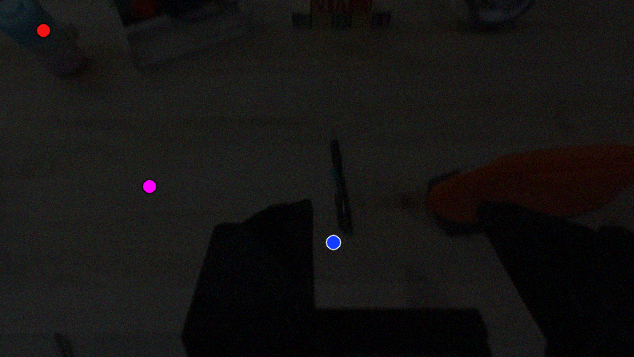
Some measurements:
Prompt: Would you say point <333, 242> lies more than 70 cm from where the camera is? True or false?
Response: False.

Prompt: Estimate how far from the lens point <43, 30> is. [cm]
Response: 45.6

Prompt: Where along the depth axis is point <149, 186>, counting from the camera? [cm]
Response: 45.6

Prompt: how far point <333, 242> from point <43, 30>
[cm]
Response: 45.2

